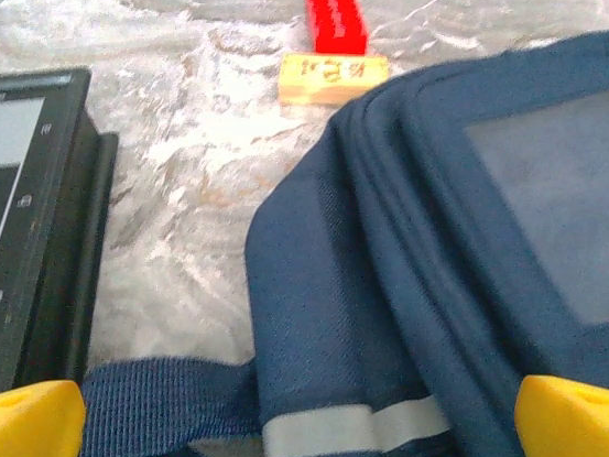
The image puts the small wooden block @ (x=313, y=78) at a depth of 9.4 inches.
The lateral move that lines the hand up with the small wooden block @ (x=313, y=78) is 0.4 inches to the right.
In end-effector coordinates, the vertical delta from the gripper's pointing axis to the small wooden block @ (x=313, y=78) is 2.0 inches up.
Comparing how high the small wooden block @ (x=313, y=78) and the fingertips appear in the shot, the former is higher.
